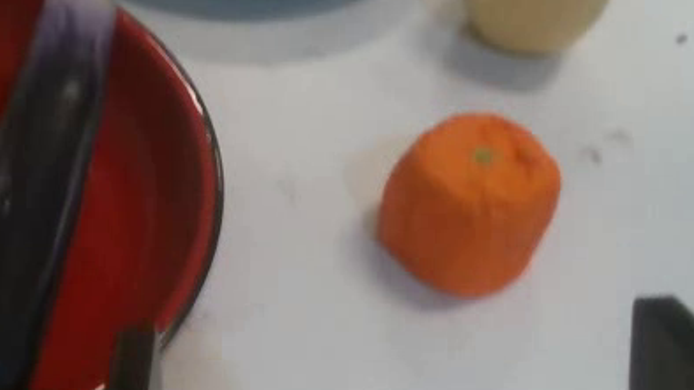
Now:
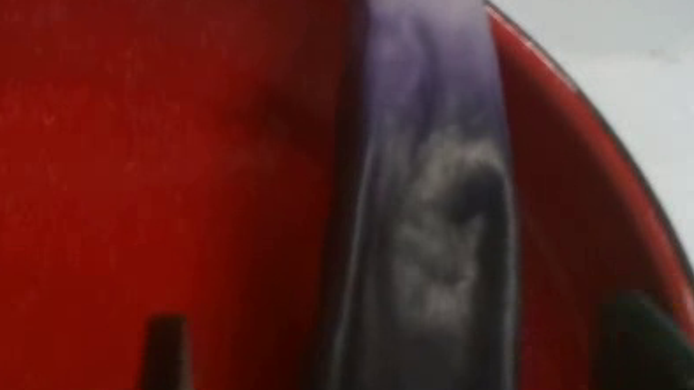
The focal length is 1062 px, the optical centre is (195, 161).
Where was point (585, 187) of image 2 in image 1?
[166, 108]
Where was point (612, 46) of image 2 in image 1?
[231, 60]
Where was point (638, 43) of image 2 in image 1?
[248, 59]
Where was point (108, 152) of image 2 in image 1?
out of view
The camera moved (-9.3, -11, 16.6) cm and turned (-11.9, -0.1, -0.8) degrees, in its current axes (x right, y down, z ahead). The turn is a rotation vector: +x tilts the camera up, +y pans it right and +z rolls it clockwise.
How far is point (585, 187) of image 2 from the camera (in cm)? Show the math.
Match in image 1: (166, 108)
Lens distortion: small
Corrected for the turn = (166, 108) rotated by (11.9, 0.1, 0.8) degrees = (169, -119)
Shift in x = 169 - 585 = -416 px
Pixels from centre = 169 - 195 = -26 px
Depth = (focal length * move right - pixels from centre * move ahead) / shift = (1062 * (-9.3) - (-26) * 16.6) / (-416) = (-9876.6 - (-431.6)) / (-416) = -9445 / (-416) = 22.7 cm
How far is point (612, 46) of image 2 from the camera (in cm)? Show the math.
Match in image 1: (231, 60)
Lens distortion: small
Corrected for the turn = (231, 60) rotated by (11.9, 0.1, 0.8) degrees = (238, -170)
Shift in x = 238 - 612 = -374 px
Pixels from centre = 238 - 195 = 43 px
Depth = (focal length * move right - pixels from centre * move ahead) / shift = (1062 * (-9.3) - 43 * 16.6) / (-374) = (-9876.6 - 713.8) / (-374) = -10590.4 / (-374) = 28.3 cm
